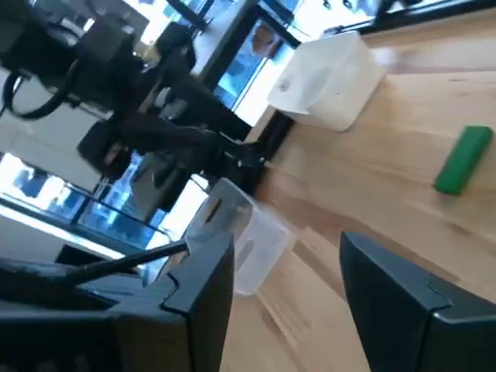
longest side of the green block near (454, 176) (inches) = 3.1
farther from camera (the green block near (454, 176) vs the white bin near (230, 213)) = white bin
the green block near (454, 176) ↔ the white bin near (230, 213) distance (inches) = 16.8
